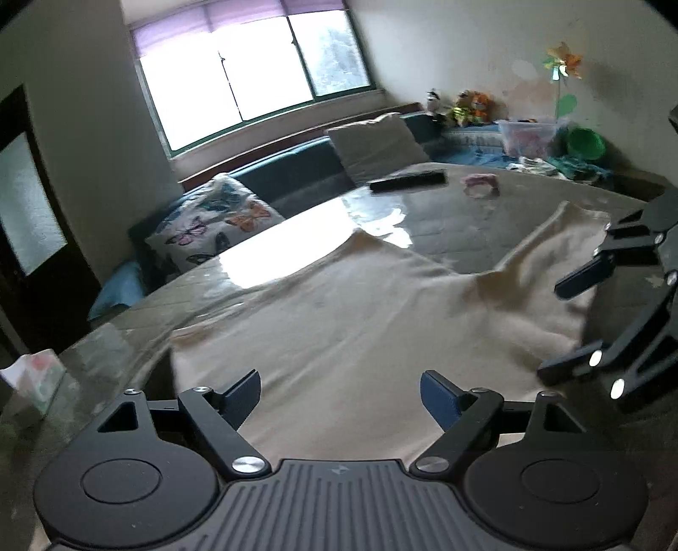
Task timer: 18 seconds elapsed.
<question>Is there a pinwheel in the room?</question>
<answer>Yes, there is a colorful pinwheel near the wall.</answer>
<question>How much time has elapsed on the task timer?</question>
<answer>18 seconds</answer>
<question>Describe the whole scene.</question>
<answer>A light beige piece of cloth is spread on a shiny table, with a black gripper in front of it and another black gripper at the right edge. Behind the table are a blue seat with cushions, some small toys and a bright window. A dark door with a pale panel is on the left.</answer>
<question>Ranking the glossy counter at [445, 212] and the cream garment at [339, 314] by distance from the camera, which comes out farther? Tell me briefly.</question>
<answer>the glossy counter</answer>
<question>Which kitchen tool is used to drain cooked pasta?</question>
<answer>A colander</answer>
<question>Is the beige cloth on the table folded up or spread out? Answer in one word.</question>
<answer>Spread</answer>
